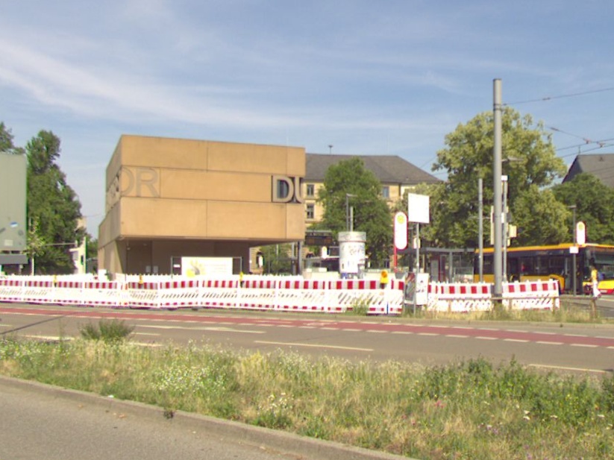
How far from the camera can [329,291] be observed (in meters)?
24.3

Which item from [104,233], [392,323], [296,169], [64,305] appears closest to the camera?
[392,323]

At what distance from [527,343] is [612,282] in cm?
2802

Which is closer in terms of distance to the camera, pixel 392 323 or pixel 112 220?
pixel 392 323

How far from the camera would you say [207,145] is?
37104mm

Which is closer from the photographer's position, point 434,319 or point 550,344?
point 550,344

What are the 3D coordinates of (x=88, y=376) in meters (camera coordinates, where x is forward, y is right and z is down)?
(9.46, -2.72, 1.79)

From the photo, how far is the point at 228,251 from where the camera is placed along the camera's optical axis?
135 feet

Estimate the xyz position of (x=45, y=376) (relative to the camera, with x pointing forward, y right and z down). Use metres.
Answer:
(8.78, -3.00, 1.65)

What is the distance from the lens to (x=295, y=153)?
38.5 meters

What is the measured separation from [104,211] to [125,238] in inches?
501

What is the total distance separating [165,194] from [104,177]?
40.0 ft

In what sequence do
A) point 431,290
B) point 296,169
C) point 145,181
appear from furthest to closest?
1. point 296,169
2. point 145,181
3. point 431,290

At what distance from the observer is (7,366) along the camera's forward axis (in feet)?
34.6

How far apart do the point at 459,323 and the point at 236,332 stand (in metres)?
5.72

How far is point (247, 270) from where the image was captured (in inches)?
1632

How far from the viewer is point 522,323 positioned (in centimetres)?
1884

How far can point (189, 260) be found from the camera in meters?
37.3

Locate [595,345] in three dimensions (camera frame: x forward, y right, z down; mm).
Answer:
(13937, 5550, 2162)

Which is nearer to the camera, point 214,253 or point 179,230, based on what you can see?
point 179,230

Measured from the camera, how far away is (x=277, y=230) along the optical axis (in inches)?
1493

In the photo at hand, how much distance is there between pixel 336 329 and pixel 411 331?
1.94 meters

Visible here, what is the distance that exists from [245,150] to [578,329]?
75.1 feet
